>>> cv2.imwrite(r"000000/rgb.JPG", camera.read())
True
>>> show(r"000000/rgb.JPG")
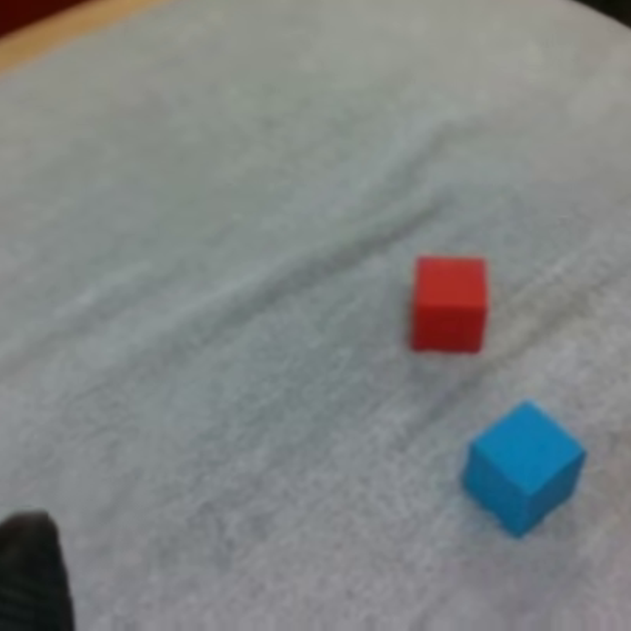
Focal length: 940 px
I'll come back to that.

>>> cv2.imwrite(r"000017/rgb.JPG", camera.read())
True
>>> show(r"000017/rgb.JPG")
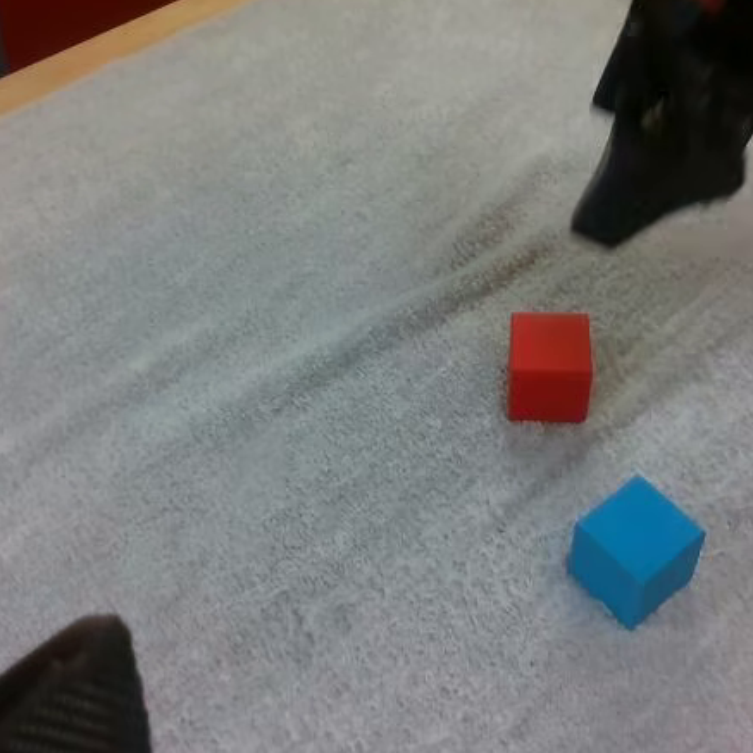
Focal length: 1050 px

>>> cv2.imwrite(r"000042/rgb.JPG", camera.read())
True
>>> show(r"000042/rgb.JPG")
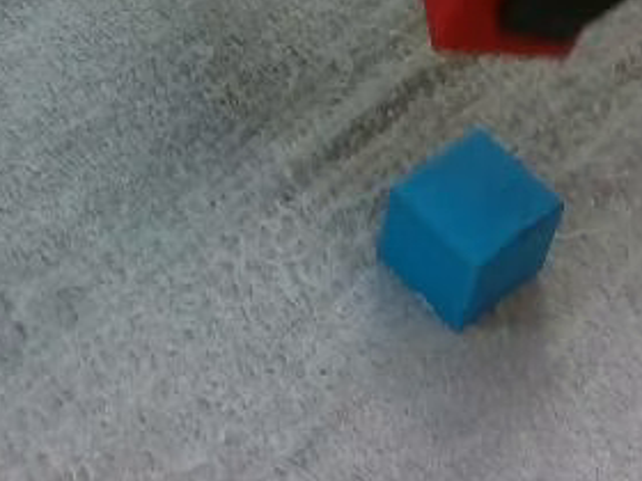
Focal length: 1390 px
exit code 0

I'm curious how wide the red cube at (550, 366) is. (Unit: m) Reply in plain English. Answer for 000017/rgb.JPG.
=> The red cube at (550, 366) is roughly 0.042 m across.
